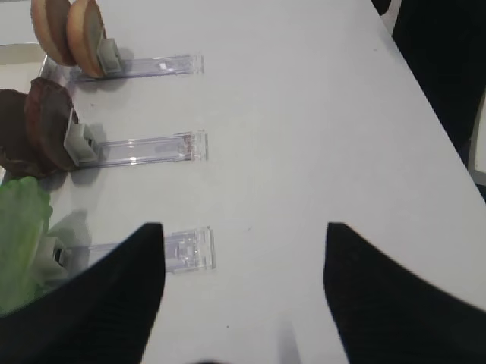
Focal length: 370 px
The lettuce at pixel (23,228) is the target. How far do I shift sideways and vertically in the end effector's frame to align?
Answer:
17 centimetres to the left; 8 centimetres down.
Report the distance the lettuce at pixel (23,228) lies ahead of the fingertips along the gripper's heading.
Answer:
15 centimetres.
